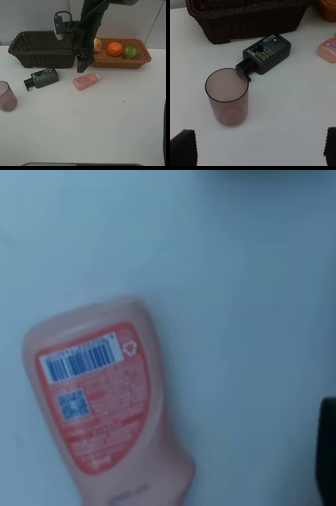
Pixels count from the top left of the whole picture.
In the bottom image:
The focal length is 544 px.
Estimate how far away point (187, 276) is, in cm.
24.1
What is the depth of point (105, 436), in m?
0.213
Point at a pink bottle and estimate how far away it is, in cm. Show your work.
Location: (99, 397)
Opposite edges: (50, 431), (166, 395)
Size in the image = √((166 - 50)² + (431 - 395)²) = 121 px
Actual size ≈ 4.9 cm
Depth = focal length × actual size / size in the image = 544 × 4.9 / 121 = 22.0 cm
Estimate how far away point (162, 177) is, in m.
0.233
